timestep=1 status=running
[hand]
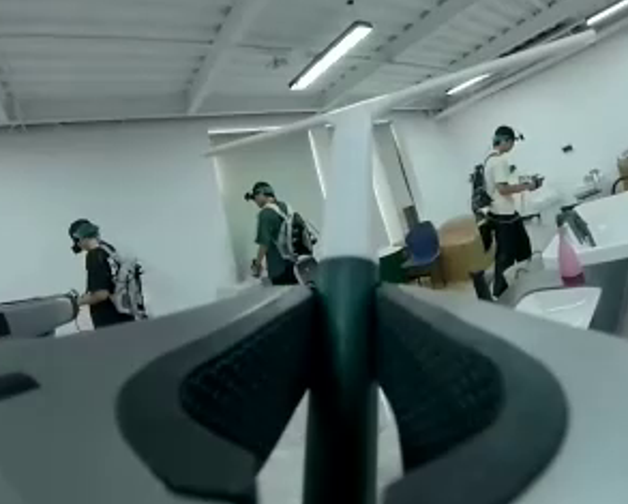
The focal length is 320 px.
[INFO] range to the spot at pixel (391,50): 2.96 m
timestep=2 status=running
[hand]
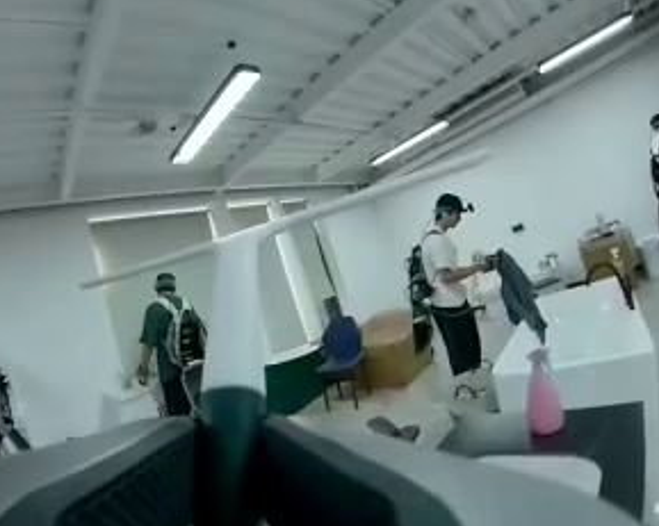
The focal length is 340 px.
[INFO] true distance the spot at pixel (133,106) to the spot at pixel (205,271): 2.19 m
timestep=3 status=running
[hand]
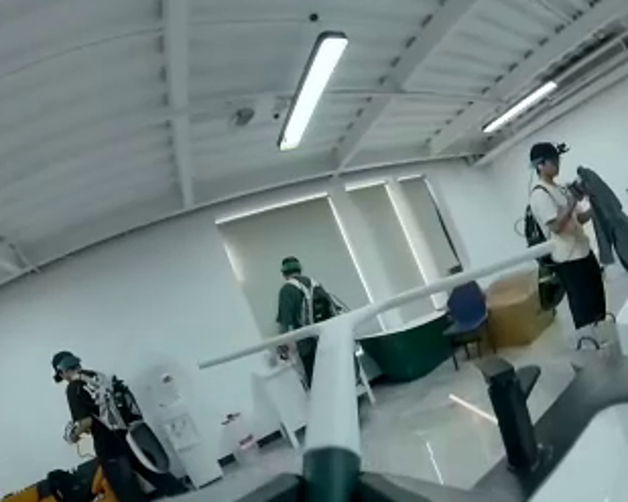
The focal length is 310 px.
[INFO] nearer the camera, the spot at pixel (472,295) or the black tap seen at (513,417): the black tap seen at (513,417)
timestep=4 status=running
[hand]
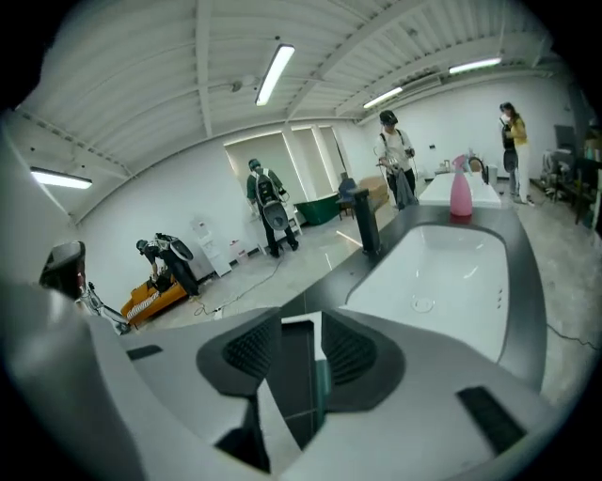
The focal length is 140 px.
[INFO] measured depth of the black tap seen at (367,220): 0.35 m
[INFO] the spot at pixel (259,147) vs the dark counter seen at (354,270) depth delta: 2.64 m
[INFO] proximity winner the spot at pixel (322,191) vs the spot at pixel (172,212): the spot at pixel (172,212)
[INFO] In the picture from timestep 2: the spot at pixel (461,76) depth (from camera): 3.59 m
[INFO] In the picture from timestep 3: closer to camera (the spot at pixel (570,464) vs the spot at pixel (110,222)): the spot at pixel (570,464)
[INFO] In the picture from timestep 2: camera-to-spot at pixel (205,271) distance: 3.86 m
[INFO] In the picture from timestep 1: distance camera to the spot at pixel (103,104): 2.82 m
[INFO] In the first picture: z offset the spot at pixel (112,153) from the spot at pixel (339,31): 0.60 m
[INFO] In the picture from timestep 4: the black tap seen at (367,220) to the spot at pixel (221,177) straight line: 3.25 m
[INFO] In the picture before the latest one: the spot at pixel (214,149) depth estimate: 2.89 m
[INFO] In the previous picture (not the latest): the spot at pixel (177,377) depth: 2.83 m
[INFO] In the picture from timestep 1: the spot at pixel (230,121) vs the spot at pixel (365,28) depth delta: 1.77 m
